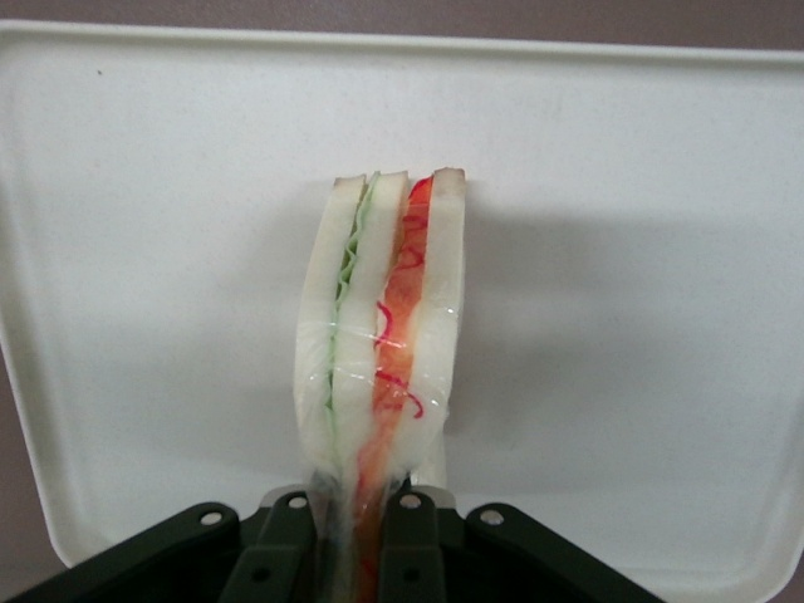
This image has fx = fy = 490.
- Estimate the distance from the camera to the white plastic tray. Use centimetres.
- 22.3 centimeters
